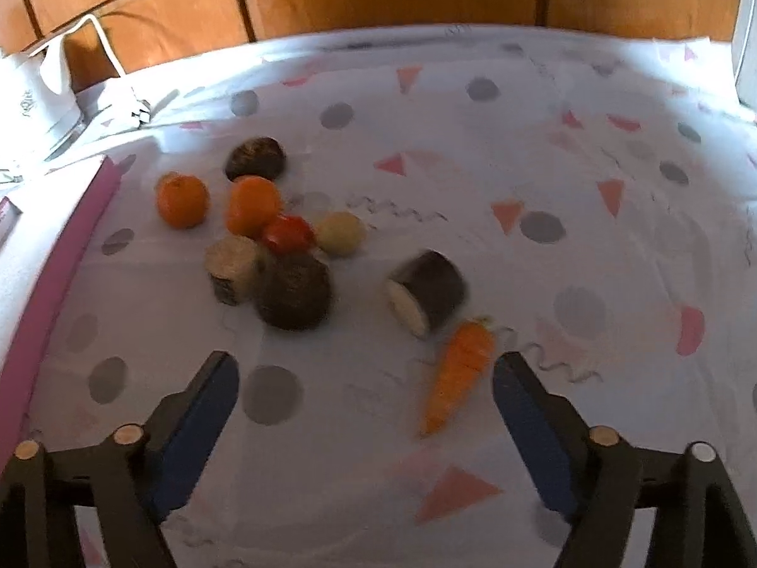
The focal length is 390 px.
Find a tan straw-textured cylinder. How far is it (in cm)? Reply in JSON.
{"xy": [234, 267], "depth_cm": 20.3}
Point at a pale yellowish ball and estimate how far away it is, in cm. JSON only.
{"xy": [340, 233], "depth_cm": 22.2}
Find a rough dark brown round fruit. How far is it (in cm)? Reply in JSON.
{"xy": [294, 289], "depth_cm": 19.1}
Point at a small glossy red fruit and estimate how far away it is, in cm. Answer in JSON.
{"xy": [287, 233], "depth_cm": 22.2}
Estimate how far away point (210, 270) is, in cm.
20.1
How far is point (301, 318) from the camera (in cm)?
18.8
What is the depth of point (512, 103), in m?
0.320
